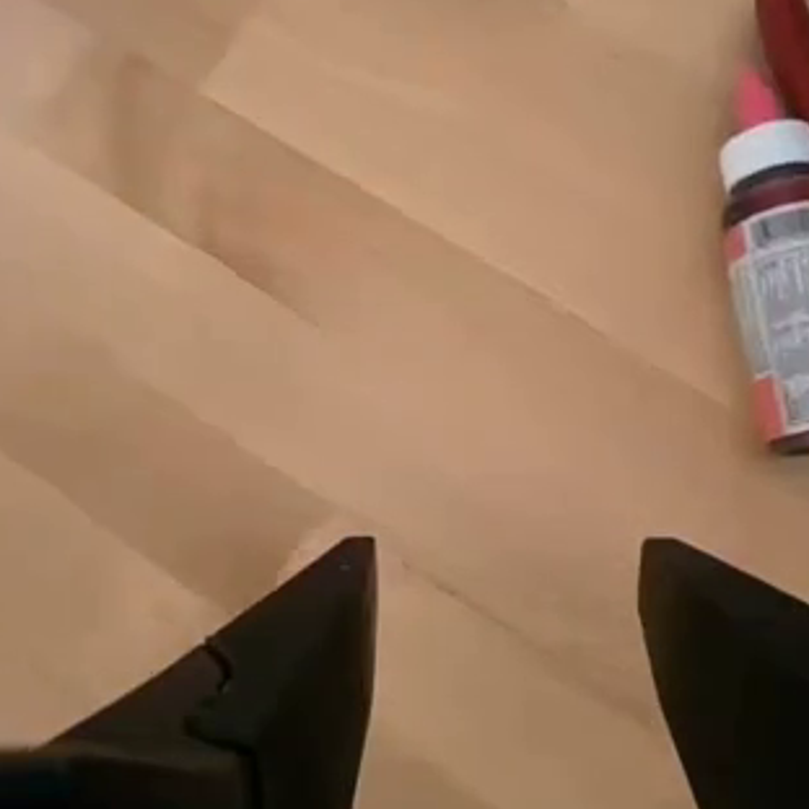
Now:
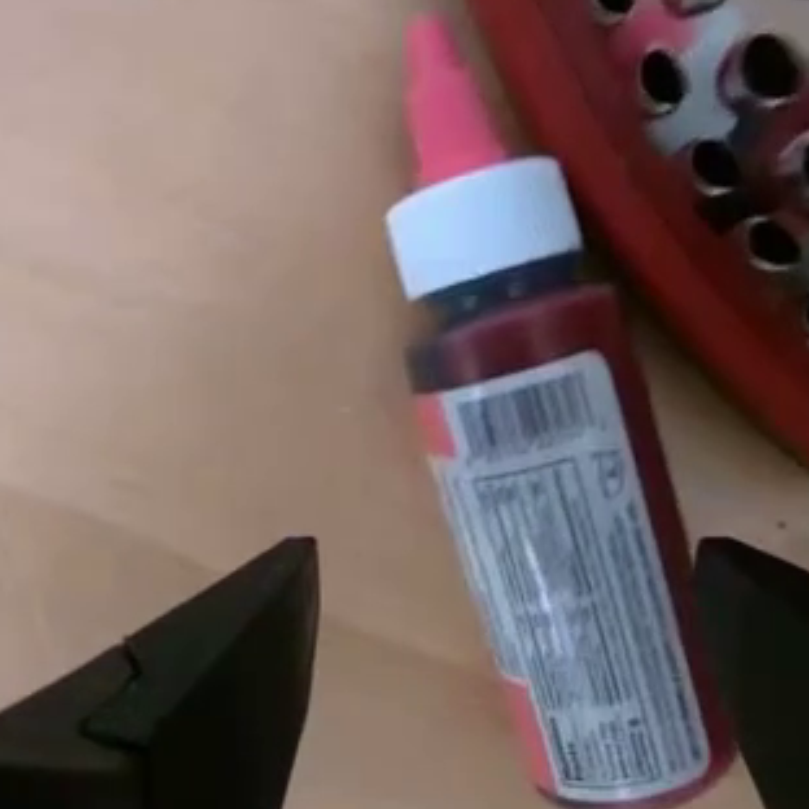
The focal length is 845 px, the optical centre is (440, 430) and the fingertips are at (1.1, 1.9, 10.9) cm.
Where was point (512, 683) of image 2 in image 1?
[762, 379]
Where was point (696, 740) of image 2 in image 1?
out of view
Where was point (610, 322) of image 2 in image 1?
out of view
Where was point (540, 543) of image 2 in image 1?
[787, 289]
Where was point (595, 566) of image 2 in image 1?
out of view
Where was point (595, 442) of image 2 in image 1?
out of view
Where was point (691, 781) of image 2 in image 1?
out of view
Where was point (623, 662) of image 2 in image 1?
out of view
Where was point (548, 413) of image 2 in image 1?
[796, 225]
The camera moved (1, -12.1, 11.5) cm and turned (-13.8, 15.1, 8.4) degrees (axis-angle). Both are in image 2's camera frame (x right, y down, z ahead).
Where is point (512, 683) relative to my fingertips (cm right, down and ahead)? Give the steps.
Match in image 1: (762, 379)
Lens distortion: small
With the camera's turn undone = (762, 379) rotated by (13.8, -15.1, -8.4) degrees = (509, 146)
Shift in y = 146 - 683 = -537 px
Pixels from centre = 146 - 430 = -284 px
Depth = (focal length * move down - pixels from centre * move ahead) / shift = (845 * (-12.1) - (-284) * 11.5) / (-537) = (-10224.5 - (-3266)) / (-537) = -6958.5 / (-537) = 13.0 cm
Right of the camera = (x - centre x) * depth / focal length = (512 - 440) * 13.0 / 845 = 1.1 cm
Down from the camera = (y - centre y) * depth / focal length = (683 - 430) * 13.0 / 845 = 3.9 cm
From the fingertips = (right, down, depth) - fingertips = (1.1, 3.9, 13.0) - (1.1, 1.9, 10.9) = (0.0, 2.0, 2.1) cm
Would the fingertips close on that exact spot? no
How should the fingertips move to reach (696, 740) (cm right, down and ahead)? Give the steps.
Match in image 1: out of view, so can't triangulate
Depth by eye ~ 12.0 cm
Right of the camera = (x - centre x) * depth / focal length = (696 - 440) * 12.0 / 845 = 3.6 cm
Down from the camera = (y - centre y) * depth / focal length = (740 - 430) * 12.0 / 845 = 4.4 cm
From the fingertips = (right, down, depth) - fingertips = (3.6, 4.4, 12.0) - (1.1, 1.9, 10.9) = (2.5, 2.5, 1.1) cm
Would the fingertips close on that exact spot? no
